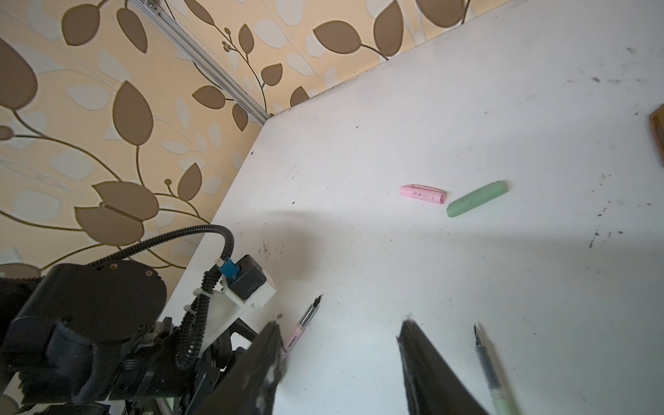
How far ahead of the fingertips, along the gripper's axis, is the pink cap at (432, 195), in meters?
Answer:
0.188 m.
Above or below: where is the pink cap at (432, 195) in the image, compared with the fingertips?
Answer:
Above.
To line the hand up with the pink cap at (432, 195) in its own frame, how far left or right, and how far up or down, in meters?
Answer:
0.112 m to the right; 0.030 m down.
